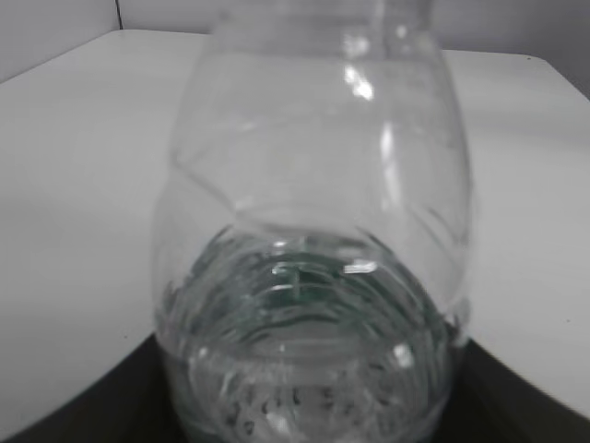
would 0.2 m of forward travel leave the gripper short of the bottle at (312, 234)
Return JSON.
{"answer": false}
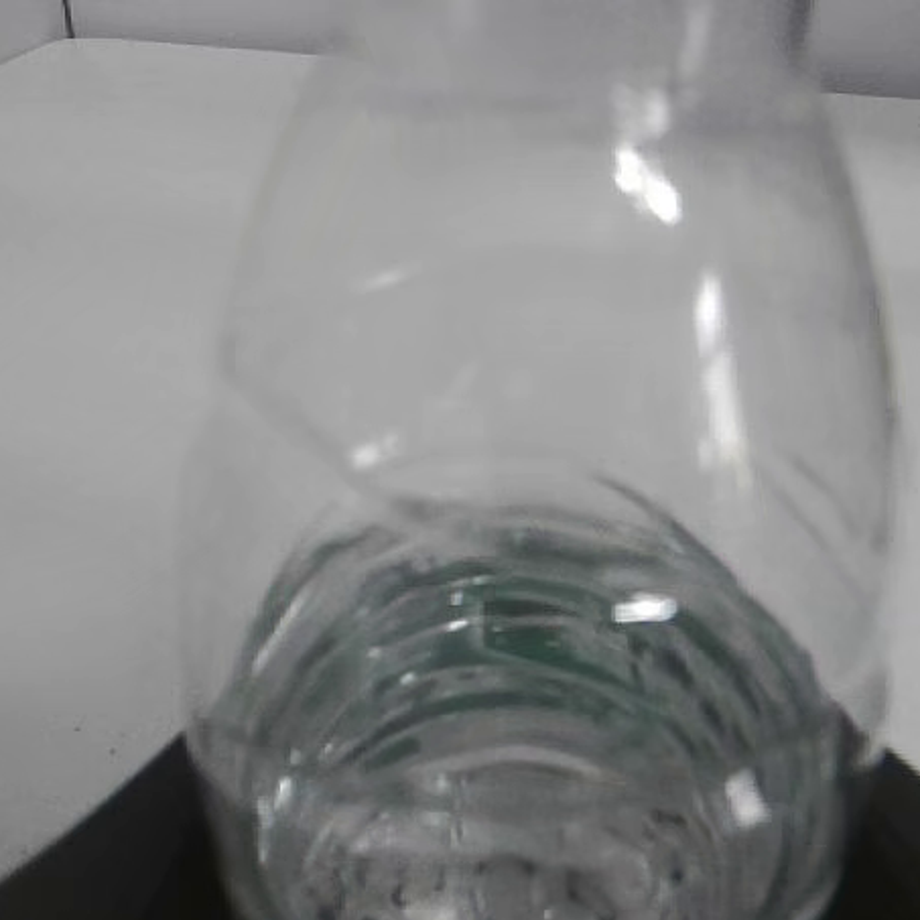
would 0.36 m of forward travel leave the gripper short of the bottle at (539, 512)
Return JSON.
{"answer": false}
